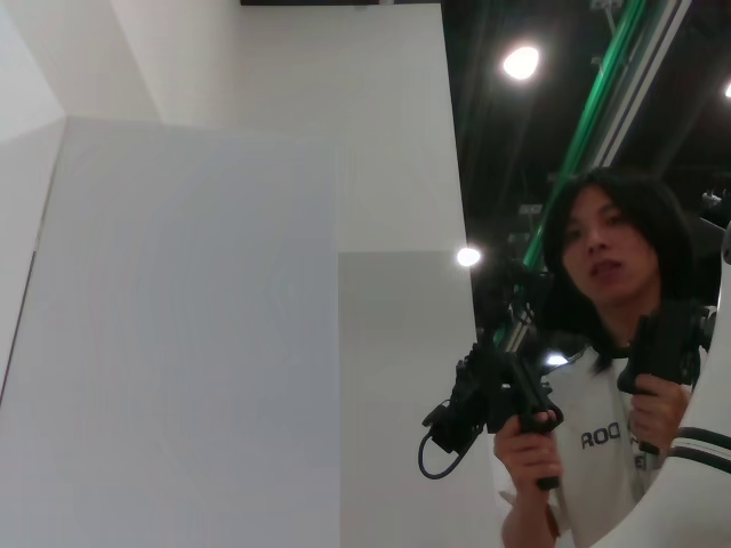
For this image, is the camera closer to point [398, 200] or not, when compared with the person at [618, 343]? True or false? False
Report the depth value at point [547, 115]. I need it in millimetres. 4313
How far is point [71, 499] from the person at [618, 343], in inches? 32.3
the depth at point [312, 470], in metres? 0.806
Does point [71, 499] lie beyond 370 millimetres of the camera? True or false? True
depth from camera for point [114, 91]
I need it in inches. 52.7
